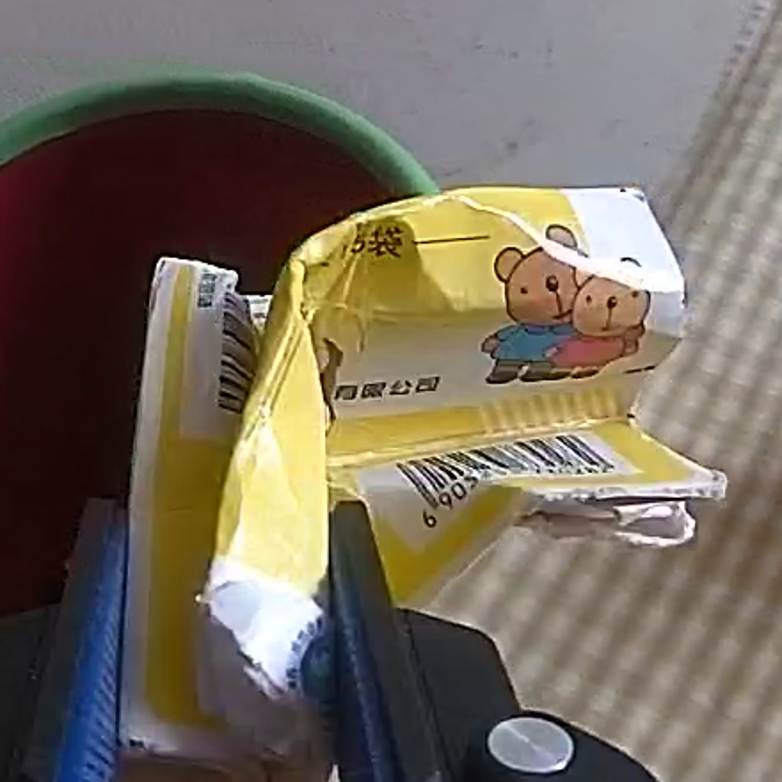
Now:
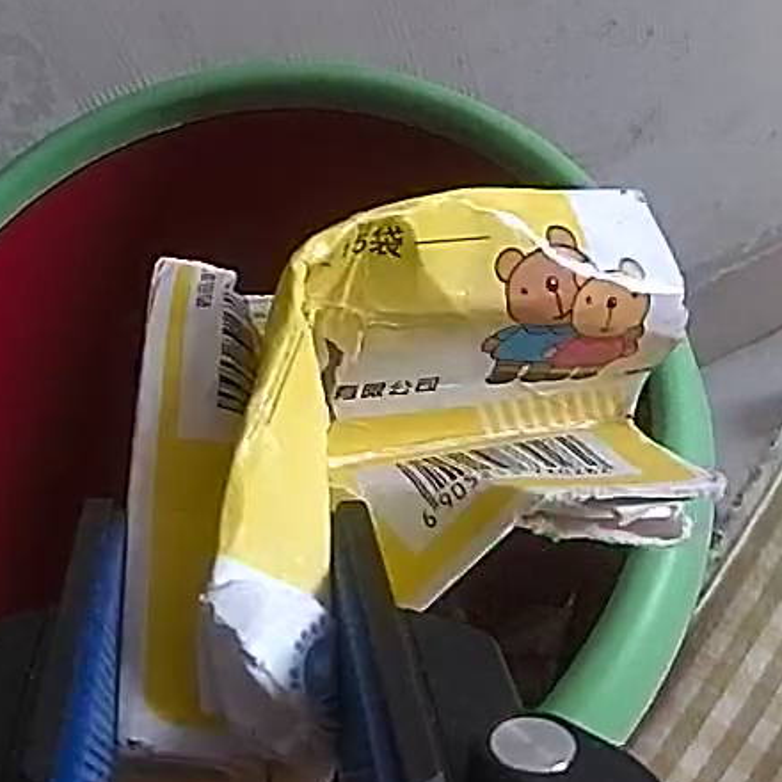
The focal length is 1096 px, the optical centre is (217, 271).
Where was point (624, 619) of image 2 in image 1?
hidden
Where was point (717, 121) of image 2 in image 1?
[586, 132]
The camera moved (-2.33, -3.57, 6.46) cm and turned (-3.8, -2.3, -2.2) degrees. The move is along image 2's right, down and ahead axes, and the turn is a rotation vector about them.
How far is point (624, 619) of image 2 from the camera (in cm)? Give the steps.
Same point in image 1: hidden, so can't triangulate
Estimated depth ≈ 18.7 cm
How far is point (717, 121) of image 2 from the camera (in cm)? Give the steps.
Same point in image 1: (586, 132)
Lens distortion: too large to triangulate
Estimated depth ≈ 57.3 cm
